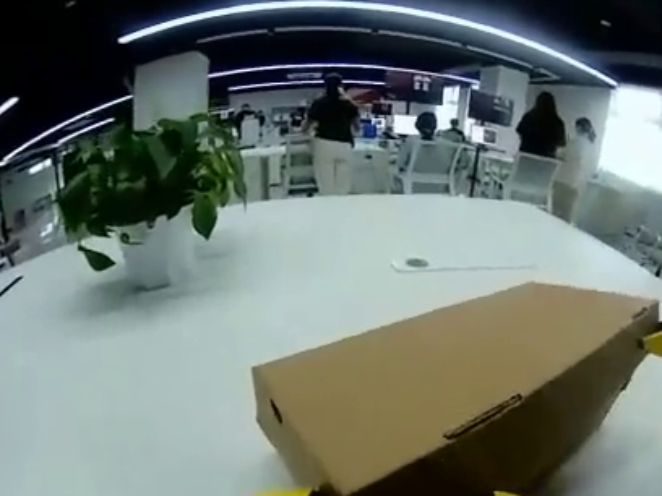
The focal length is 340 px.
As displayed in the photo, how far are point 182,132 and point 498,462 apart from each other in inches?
21.10

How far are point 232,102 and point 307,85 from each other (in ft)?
4.459

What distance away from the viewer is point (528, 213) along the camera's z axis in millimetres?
1036

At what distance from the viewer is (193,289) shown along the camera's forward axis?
544 mm

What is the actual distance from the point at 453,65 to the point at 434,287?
610.1 cm

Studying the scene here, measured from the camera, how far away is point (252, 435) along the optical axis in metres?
0.267

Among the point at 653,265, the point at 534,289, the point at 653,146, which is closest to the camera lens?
the point at 534,289

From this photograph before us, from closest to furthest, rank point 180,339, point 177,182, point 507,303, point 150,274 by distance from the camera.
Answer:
point 507,303 < point 180,339 < point 177,182 < point 150,274

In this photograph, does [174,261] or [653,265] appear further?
[653,265]

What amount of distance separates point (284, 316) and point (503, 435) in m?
0.378

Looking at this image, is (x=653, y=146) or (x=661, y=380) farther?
(x=653, y=146)

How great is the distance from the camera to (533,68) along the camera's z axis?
426.3 cm

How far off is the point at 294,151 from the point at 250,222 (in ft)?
7.602

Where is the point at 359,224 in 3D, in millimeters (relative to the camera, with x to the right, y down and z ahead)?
(66, -57, 822)

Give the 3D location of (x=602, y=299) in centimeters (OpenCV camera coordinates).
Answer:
(20.5, 2.8, 20.0)

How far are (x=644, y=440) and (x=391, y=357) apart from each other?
31.5 cm

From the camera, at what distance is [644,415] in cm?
22.2

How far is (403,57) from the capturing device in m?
5.300

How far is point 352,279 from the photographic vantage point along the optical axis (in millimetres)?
543

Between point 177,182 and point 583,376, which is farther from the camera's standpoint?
point 177,182

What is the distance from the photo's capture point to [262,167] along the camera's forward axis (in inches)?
123.27

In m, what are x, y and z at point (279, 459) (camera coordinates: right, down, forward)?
(-0.050, 0.168, 0.241)

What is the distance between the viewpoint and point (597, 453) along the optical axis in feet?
0.652
